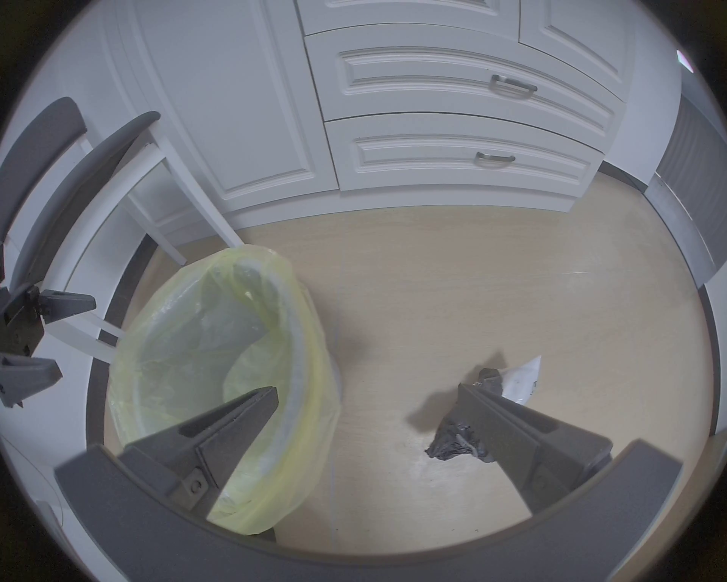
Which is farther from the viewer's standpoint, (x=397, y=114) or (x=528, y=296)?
(x=528, y=296)

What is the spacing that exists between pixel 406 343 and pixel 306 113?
0.506 metres

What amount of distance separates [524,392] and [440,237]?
1.262 feet

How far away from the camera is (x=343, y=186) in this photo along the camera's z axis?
1.544 ft

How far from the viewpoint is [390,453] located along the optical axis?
10.58 inches

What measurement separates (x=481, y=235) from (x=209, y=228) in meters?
0.884

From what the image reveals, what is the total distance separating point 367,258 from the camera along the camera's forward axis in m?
0.468

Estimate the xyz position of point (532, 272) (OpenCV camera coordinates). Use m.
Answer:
(0.417, -0.047, 0.390)

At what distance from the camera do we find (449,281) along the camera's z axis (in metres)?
0.410

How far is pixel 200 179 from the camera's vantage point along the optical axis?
0.404 meters

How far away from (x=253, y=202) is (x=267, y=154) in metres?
0.164

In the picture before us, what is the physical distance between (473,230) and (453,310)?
0.249 meters

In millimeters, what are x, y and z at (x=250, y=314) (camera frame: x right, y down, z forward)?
(-141, 29, 223)

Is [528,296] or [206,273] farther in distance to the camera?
[528,296]

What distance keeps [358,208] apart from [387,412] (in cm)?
51.6

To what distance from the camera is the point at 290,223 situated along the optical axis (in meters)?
0.573

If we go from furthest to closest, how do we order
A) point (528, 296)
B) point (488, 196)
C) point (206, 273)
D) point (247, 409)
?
point (488, 196), point (528, 296), point (206, 273), point (247, 409)

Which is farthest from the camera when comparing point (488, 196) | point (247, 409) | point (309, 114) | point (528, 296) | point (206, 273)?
point (488, 196)

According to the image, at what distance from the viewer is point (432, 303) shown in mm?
391

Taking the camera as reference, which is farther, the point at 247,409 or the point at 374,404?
the point at 374,404

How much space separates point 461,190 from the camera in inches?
18.64

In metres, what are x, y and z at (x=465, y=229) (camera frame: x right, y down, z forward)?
(0.271, -0.164, 0.475)

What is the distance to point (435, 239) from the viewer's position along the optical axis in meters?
0.471
